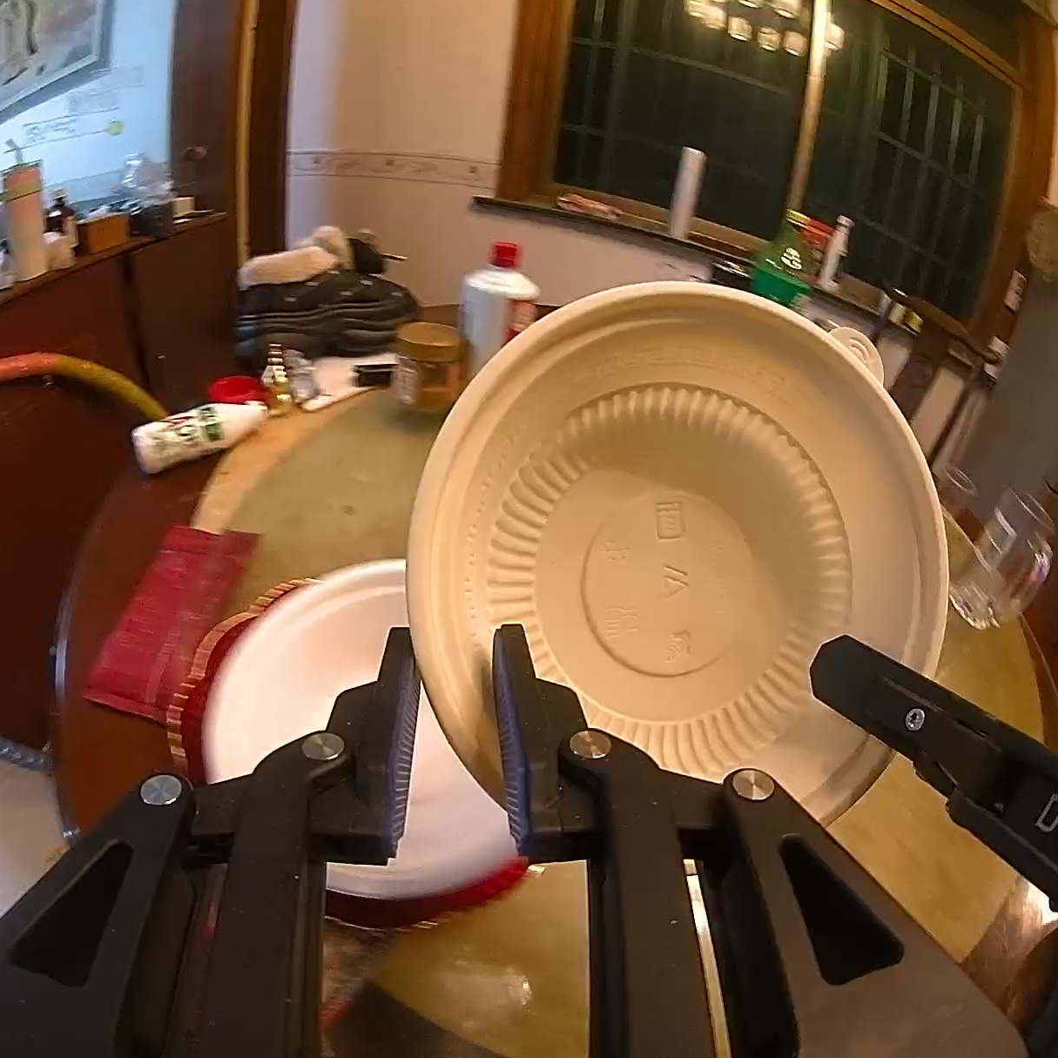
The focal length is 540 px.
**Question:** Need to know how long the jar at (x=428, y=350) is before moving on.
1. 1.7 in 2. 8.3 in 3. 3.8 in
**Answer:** 3. 3.8 in

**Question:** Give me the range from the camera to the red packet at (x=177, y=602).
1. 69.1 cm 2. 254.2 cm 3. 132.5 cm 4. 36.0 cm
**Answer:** 4. 36.0 cm

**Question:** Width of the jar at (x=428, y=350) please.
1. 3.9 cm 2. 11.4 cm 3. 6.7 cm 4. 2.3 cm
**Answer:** 3. 6.7 cm

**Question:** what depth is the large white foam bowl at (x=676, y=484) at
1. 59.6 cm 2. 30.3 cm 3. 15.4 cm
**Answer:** 3. 15.4 cm

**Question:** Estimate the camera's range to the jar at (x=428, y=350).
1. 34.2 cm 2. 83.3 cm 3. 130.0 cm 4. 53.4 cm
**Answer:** 4. 53.4 cm

